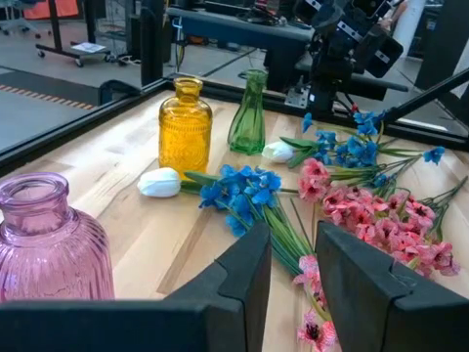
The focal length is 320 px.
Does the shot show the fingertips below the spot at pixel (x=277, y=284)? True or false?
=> False.
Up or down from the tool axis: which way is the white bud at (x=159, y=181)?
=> In the end effector's frame, the vertical direction toward the white bud at (x=159, y=181) is down.
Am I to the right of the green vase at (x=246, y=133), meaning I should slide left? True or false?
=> True.
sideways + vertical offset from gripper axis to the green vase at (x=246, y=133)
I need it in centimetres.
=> To center the green vase at (x=246, y=133) on the tool axis, the gripper moves 5cm to the left and 5cm down.
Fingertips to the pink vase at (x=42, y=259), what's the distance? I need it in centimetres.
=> The distance separating the pink vase at (x=42, y=259) from the fingertips is 13cm.
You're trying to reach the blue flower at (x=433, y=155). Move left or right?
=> Aligning the TCP with the blue flower at (x=433, y=155) requires a shift to the right.
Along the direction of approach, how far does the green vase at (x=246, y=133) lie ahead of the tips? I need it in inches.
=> The forward offset of the green vase at (x=246, y=133) from the gripper's fingertips along the gripper's axis is 16in.
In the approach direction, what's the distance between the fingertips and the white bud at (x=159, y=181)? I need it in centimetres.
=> The gripper's remaining advance to be level with the white bud at (x=159, y=181) is 24cm.
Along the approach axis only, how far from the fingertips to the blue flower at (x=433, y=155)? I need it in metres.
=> The blue flower at (x=433, y=155) lies ahead of the gripper tips, along the gripper axis, by 0.35m.
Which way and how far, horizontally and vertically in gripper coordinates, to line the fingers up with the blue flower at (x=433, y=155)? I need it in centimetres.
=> To center the blue flower at (x=433, y=155) on the tool axis, the gripper moves 23cm to the right and 7cm down.
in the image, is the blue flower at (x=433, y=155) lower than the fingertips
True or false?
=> False.
